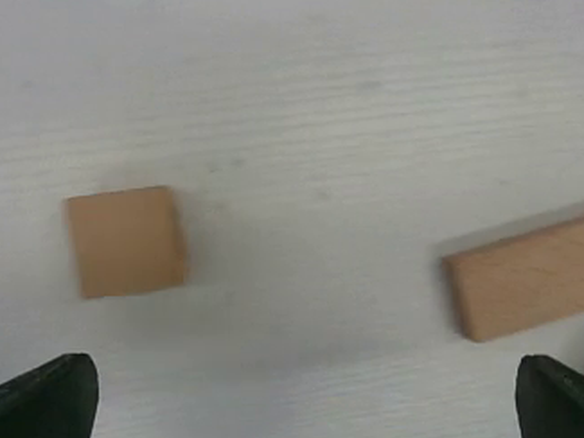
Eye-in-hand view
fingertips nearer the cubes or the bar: The cubes.
